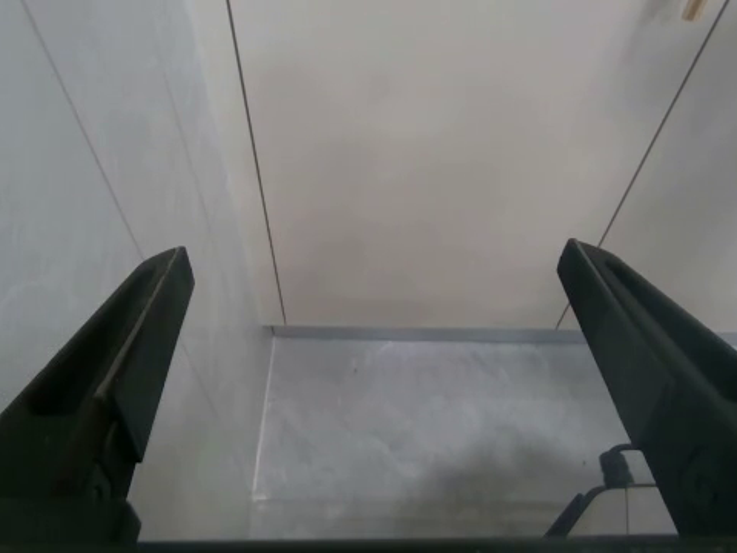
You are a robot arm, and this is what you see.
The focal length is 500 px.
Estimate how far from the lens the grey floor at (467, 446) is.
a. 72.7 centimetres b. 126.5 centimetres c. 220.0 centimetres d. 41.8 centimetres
a
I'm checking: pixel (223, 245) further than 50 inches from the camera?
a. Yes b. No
b
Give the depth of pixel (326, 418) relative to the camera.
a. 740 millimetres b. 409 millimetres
a
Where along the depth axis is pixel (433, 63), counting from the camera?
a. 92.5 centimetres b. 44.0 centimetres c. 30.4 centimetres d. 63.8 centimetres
b
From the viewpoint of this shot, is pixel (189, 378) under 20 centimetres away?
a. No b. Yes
a
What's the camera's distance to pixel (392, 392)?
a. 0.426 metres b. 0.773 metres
b
